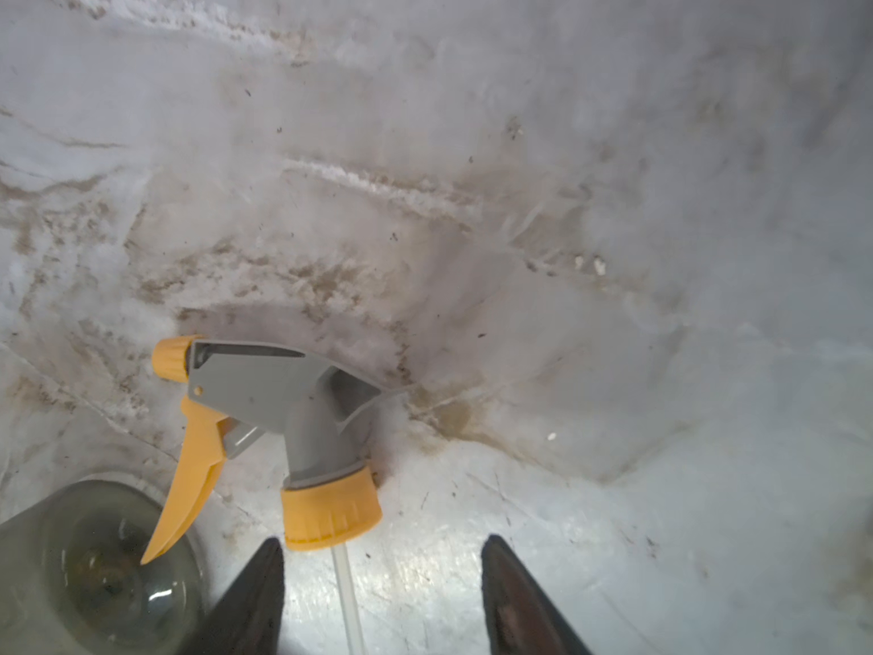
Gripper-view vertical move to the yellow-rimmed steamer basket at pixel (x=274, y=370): can't see any yellow-rimmed steamer basket
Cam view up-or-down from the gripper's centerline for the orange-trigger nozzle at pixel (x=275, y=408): up
